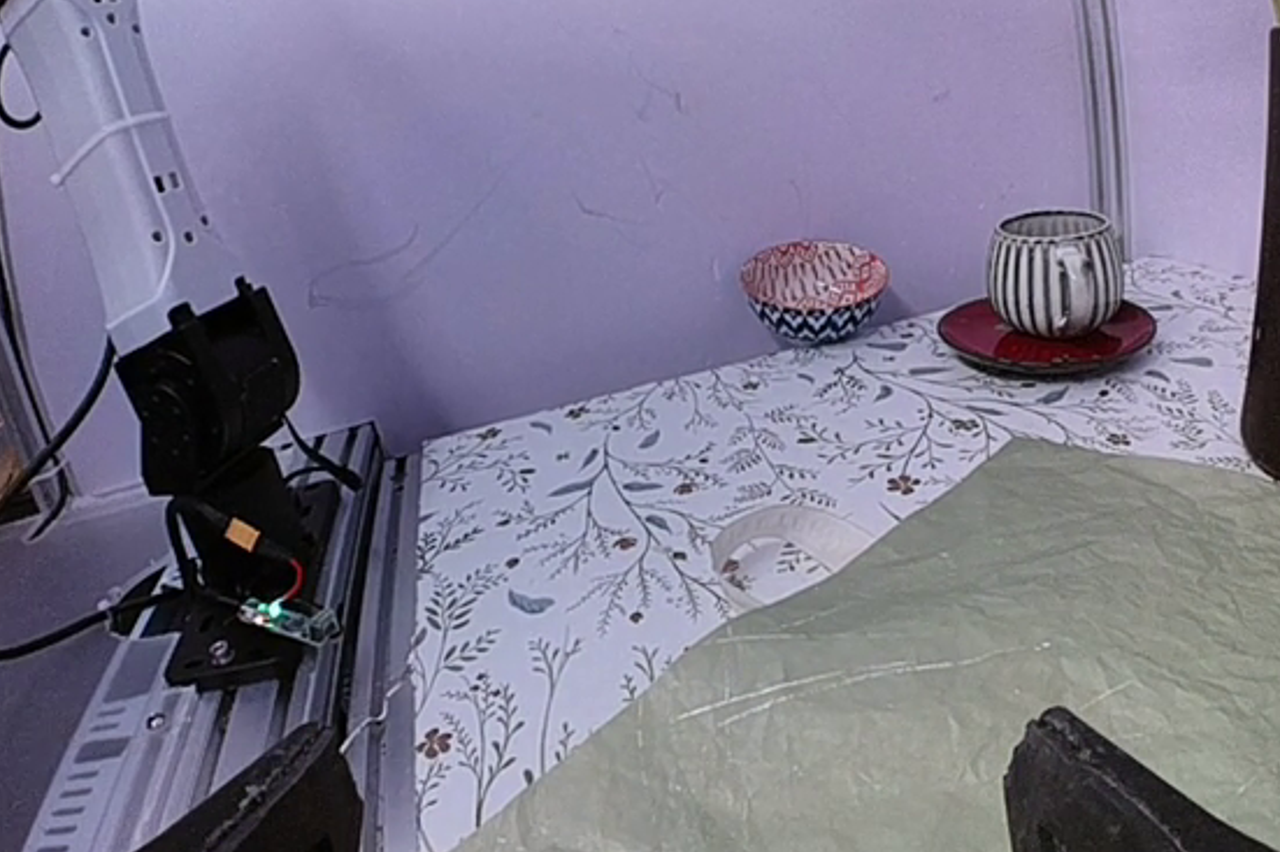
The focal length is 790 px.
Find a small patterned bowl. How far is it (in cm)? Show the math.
Location: (811, 289)
Edges: (746, 293), (881, 293)
Apparent size = 881 - 746 = 135 px
Actual size ≈ 10.3 cm
Distance from the camera = focal length * actual size / apparent size = 790 * 10.3 / 135 = 60.3 cm
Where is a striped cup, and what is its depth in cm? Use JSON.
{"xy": [1053, 261], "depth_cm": 47.1}
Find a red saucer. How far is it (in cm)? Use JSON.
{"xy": [981, 337], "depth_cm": 52.8}
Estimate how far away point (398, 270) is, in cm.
57.6
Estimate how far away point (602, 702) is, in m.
0.274
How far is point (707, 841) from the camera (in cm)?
19.8
